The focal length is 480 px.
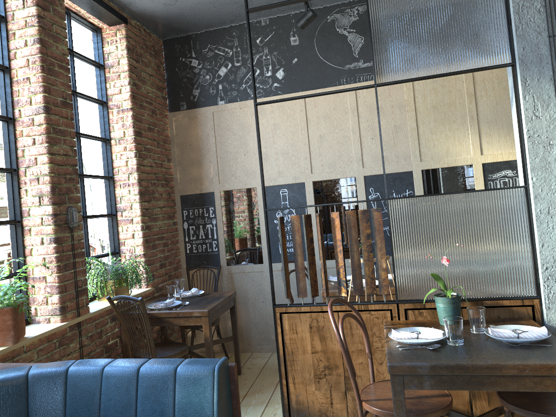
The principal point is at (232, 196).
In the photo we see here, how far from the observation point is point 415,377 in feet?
6.63

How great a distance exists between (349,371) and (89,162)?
2.74 metres

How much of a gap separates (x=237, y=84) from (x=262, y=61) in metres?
0.34

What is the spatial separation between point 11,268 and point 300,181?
2.73m

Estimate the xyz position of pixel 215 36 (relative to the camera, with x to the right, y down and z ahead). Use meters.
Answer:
(-0.18, -1.64, 4.93)

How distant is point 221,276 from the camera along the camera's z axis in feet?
16.0

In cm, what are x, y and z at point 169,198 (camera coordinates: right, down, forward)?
(-64, 2, 489)

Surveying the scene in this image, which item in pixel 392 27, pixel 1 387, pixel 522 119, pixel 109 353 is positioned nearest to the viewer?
pixel 1 387

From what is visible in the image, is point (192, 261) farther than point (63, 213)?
Yes

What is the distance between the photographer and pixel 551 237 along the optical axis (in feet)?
8.17

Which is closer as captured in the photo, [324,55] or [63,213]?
[63,213]

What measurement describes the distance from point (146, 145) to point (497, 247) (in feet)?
9.94

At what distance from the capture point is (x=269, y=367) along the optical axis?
14.1ft

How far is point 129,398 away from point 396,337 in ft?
4.26

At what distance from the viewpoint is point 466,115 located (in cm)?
425

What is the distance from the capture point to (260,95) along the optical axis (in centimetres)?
479

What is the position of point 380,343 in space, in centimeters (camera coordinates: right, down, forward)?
(86, 85, 277)

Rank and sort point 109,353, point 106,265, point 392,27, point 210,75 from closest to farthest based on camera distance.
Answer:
point 392,27
point 109,353
point 106,265
point 210,75

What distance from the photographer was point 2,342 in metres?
2.59

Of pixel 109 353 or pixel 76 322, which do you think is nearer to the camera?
pixel 76 322

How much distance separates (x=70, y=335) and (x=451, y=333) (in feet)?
7.52

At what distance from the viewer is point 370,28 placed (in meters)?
2.78

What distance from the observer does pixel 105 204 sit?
4.25 meters
